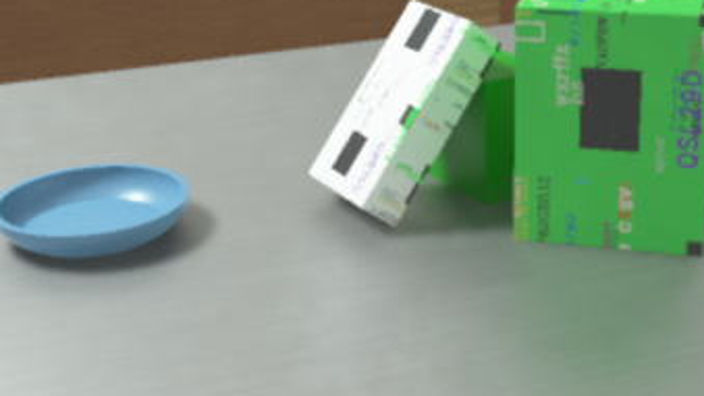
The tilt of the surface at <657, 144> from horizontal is 90 degrees.
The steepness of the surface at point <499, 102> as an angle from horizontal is 90 degrees.
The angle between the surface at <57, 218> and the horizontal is 1 degree.
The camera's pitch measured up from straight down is 68 degrees.
